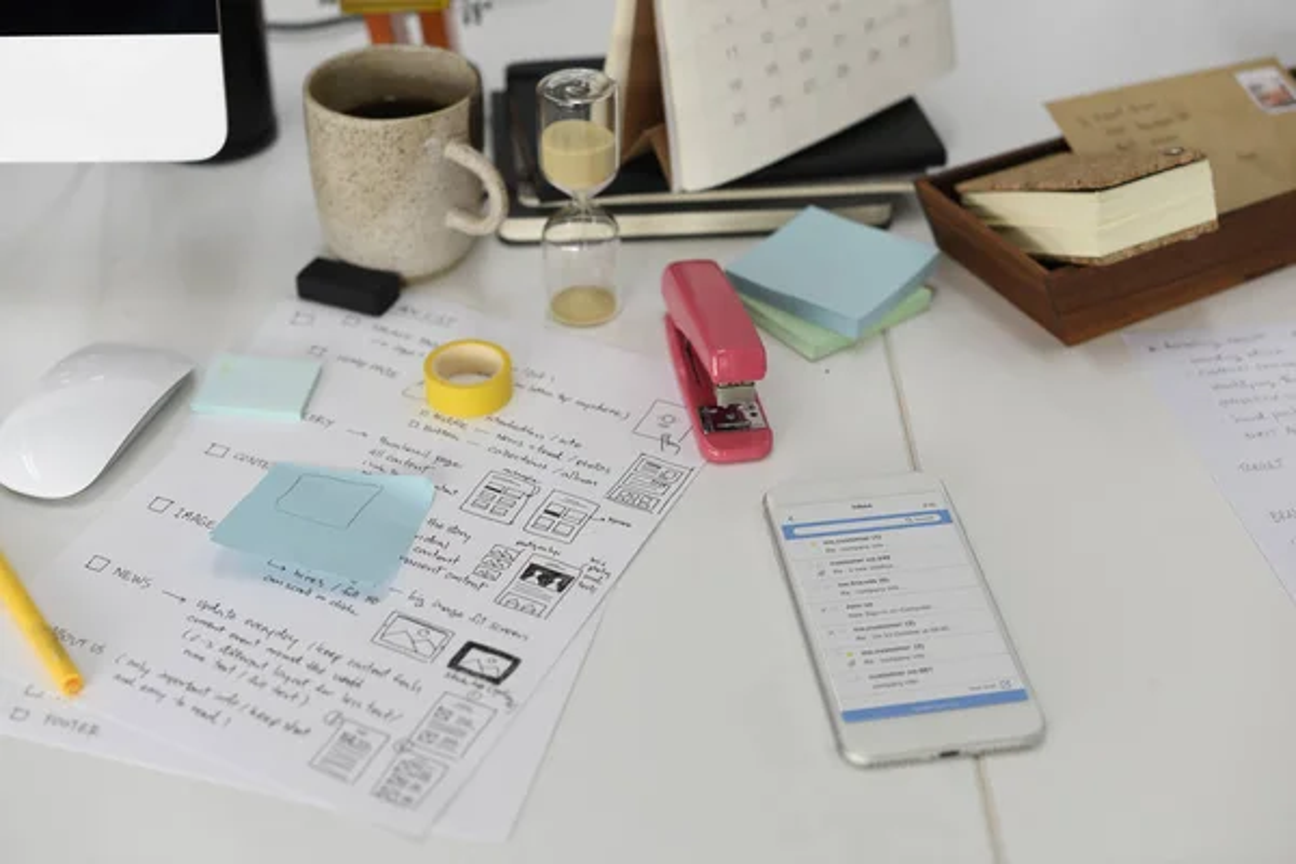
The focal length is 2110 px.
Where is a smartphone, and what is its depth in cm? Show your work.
Pixel: (899, 621)
Endpoints: (821, 482), (975, 752)
Size in pixels = √((975 − 821)² + (752 − 482)²) = 311 px
True size ≈ 11.5 cm
Depth = focal length × true size / size in pixels = 2110 × 11.5 / 311 = 78.0 cm
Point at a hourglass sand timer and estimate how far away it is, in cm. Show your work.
Pixel: (582, 182)
Endpoints: (577, 70), (584, 325)
Size in pixels = √((584 − 577)² + (325 − 70)²) = 255 px
True size ≈ 10.8 cm
Depth = focal length × true size / size in pixels = 2110 × 10.8 / 255 = 89.4 cm
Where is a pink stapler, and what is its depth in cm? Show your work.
Pixel: (716, 361)
Endpoints: (690, 262), (744, 461)
Size in pixels = √((744 − 690)² + (461 − 262)²) = 206 px
True size ≈ 8.4 cm
Depth = focal length × true size / size in pixels = 2110 × 8.4 / 206 = 86.0 cm
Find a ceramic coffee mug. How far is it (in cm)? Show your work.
Pixel: (400, 158)
Endpoints: (372, 46), (428, 275)
Size in pixels = √((428 − 372)² + (275 − 46)²) = 236 px
True size ≈ 10.4 cm
Depth = focal length × true size / size in pixels = 2110 × 10.4 / 236 = 93.0 cm
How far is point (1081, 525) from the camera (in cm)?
82.9
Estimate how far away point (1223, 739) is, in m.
0.751
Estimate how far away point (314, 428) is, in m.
0.869
